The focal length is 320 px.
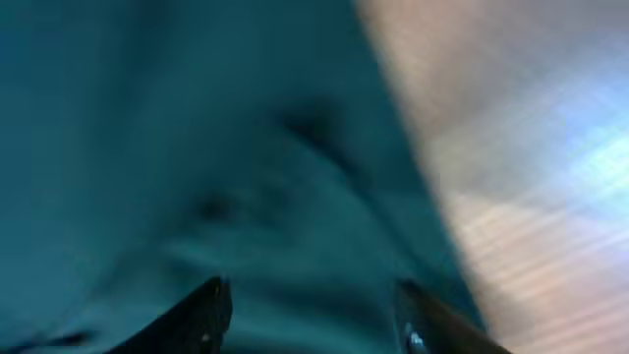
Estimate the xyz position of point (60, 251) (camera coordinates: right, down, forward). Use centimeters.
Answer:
(-15.0, 4.5, 18.9)

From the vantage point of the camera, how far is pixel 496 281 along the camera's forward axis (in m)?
0.135

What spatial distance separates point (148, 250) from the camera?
0.172m

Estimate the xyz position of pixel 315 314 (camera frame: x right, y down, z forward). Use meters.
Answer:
(0.002, 0.070, 0.160)

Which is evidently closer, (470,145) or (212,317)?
(212,317)

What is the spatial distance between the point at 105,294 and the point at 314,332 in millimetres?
130

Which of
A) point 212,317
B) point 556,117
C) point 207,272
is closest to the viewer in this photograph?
point 212,317

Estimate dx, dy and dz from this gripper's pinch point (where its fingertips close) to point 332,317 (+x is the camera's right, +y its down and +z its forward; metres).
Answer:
(0.011, 0.036, 0.064)

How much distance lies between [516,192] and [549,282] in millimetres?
43

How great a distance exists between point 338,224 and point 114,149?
11.5 cm

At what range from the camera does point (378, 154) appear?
0.419ft

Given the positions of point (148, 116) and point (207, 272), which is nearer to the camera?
point (148, 116)

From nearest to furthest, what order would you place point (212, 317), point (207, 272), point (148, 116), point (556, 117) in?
point (212, 317)
point (556, 117)
point (148, 116)
point (207, 272)

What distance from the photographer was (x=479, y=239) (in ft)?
0.428

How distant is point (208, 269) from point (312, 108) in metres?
0.101

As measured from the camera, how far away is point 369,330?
157 millimetres

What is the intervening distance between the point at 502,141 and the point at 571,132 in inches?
0.85

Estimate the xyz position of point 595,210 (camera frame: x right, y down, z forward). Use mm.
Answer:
(105, 13, 117)

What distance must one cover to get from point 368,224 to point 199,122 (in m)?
0.087

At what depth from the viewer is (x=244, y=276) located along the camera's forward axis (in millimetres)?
163

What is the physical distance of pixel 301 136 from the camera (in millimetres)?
132

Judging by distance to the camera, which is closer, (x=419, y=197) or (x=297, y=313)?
(x=419, y=197)

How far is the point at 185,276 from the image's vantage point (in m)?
0.172

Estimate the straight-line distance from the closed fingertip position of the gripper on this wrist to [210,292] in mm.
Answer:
29

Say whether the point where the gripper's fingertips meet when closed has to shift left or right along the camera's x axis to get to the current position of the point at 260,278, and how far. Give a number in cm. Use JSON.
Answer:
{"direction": "left", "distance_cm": 2.5}

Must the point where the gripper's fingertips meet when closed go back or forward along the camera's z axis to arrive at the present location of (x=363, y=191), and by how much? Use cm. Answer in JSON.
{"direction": "forward", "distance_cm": 3.9}

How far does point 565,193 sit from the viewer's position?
11.7 centimetres
